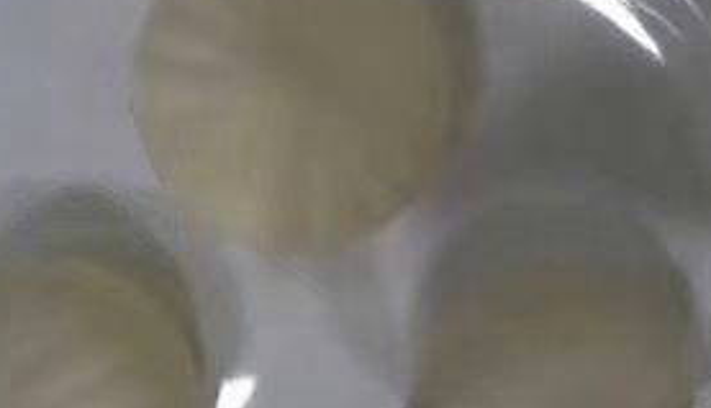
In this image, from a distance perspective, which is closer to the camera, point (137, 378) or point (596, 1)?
point (596, 1)

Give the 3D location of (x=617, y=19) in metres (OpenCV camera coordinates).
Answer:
(0.072, -0.051, 0.224)

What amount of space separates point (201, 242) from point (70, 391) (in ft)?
0.19

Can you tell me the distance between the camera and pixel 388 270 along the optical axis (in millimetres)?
240

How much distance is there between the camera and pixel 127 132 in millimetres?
244

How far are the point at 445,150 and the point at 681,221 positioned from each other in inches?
2.78

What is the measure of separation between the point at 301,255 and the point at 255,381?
4.5 cm

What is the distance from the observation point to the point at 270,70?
0.748 feet

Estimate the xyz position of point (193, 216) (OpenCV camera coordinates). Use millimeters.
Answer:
(-43, 4, 242)

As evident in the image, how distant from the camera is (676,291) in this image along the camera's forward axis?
22.7 centimetres

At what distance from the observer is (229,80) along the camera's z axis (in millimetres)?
230

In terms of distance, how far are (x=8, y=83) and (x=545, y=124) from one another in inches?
5.66

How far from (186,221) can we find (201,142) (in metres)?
0.03

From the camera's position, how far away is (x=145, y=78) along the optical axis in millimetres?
236

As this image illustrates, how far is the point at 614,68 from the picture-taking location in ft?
0.75

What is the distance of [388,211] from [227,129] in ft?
0.15

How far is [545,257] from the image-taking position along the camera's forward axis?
23.3 cm

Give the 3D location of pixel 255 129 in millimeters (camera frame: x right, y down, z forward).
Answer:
(-25, -19, 229)

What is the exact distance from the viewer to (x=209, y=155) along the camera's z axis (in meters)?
0.23
